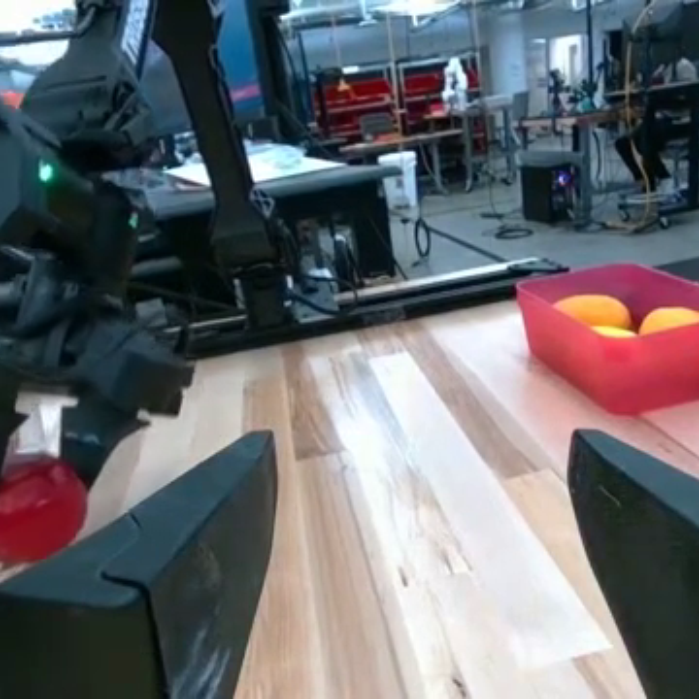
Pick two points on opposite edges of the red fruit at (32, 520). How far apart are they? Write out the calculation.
Real size ≈ 6.2 cm
Edge pixels: (13, 561), (60, 461)
Size in pixels = √((60 − 13)² + (561 − 461)²) = 110 px
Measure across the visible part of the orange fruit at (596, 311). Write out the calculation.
Real size ≈ 6.5 cm
Edge pixels: (558, 309), (629, 313)
Size in pixels = √((629 − 558)² + (313 − 309)²) = 71 px
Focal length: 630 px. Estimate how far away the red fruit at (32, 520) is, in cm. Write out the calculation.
Depth = focal length × real size / size in pixels = 630 × 6.2 / 110 = 35.5 cm
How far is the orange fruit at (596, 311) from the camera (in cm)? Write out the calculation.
Depth = focal length × real size / size in pixels = 630 × 6.5 / 71 = 57.7 cm
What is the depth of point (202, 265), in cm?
103.5
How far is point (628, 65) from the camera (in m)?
4.10
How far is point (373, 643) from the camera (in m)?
0.31
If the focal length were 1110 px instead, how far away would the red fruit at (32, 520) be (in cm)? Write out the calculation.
Depth = focal length × real size / size in pixels = 1110 × 6.2 / 110 = 62.6 cm
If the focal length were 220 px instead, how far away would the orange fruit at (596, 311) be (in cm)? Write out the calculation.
Depth = focal length × real size / size in pixels = 220 × 6.5 / 71 = 20.1 cm
